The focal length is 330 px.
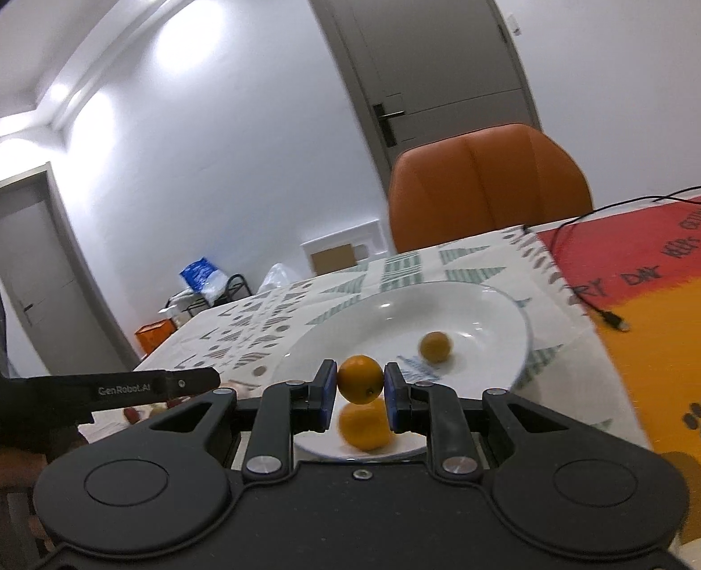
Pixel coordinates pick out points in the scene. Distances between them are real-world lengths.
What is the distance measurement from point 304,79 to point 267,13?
0.514m

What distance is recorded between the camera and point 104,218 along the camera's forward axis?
2148mm

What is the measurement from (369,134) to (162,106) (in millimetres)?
1383

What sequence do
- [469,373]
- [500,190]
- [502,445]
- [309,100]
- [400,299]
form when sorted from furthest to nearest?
1. [309,100]
2. [500,190]
3. [400,299]
4. [469,373]
5. [502,445]

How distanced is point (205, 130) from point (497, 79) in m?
1.651

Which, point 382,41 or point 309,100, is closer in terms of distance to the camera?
point 382,41

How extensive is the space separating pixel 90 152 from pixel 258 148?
1.635 metres

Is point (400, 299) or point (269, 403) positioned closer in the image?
point (269, 403)

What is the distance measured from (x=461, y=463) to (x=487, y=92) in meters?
1.754

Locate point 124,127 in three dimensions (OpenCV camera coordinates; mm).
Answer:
(-1636, -1132, 1794)

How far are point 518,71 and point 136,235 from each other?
2.695 m

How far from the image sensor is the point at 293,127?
1.630m

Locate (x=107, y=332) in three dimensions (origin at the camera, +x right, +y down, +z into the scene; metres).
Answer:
(-2.118, 0.405, 2.325)

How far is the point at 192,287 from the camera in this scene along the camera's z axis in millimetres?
1907

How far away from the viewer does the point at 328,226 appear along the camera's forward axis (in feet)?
6.004

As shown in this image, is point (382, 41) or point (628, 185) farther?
point (382, 41)

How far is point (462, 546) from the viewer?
3.5cm

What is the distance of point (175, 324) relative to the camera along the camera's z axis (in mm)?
2136

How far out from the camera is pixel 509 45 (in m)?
1.203

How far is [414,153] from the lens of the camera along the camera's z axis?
741mm

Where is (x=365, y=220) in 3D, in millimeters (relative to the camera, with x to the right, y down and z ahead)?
(82, -346, 1770)

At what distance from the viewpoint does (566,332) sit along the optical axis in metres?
0.219

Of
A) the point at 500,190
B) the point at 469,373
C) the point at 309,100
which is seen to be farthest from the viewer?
the point at 309,100
